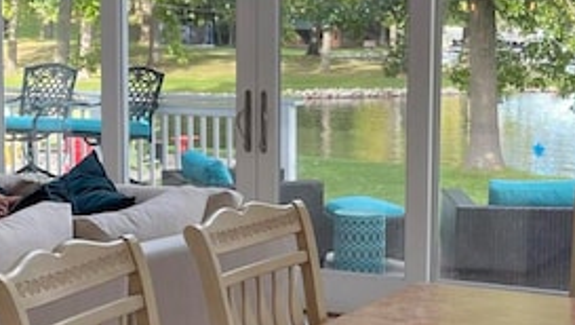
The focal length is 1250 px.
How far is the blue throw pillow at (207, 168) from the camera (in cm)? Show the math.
Edge pixels: (180, 166), (233, 171)
Actual size ≈ 27.3 cm
Size in the image = √((233 - 180)² + (171 - 166)²) = 53 px
Distance = focal length · actual size / size in the image = 1250 · 27.3 / 53 = 643.9 cm
